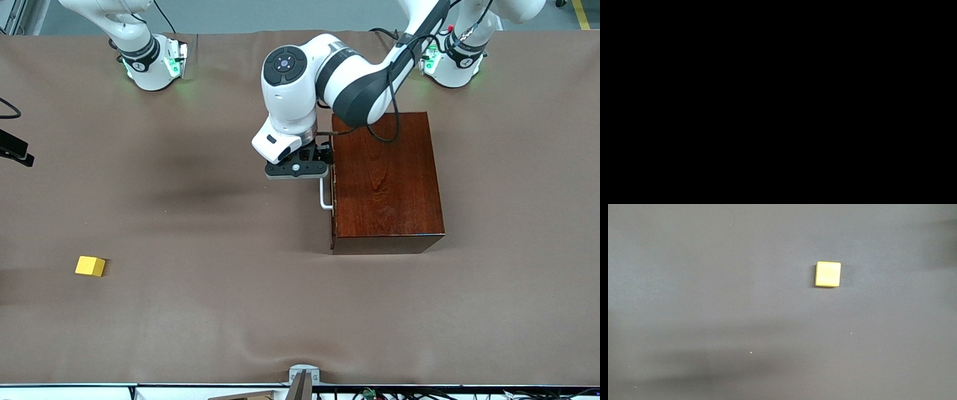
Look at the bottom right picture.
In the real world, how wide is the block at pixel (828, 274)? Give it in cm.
5.6

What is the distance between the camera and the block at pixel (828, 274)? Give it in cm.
53.0

